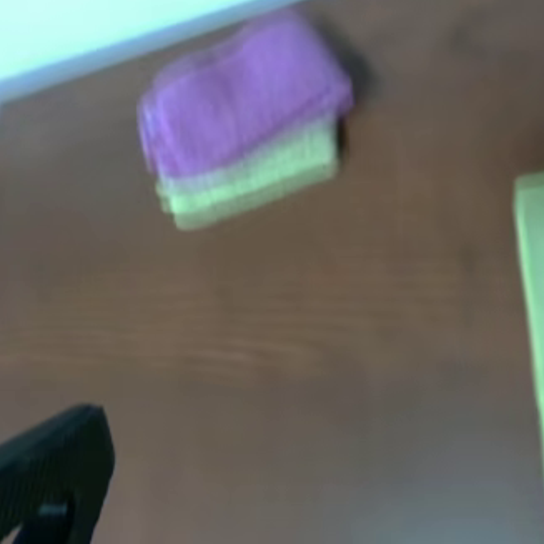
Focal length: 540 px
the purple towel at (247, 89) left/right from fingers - left: 8 centimetres
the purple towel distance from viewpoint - 40 centimetres
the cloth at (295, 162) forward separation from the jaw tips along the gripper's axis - 34 centimetres
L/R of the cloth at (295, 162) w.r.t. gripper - left
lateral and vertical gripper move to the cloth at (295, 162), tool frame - left: 5 centimetres; down: 6 centimetres
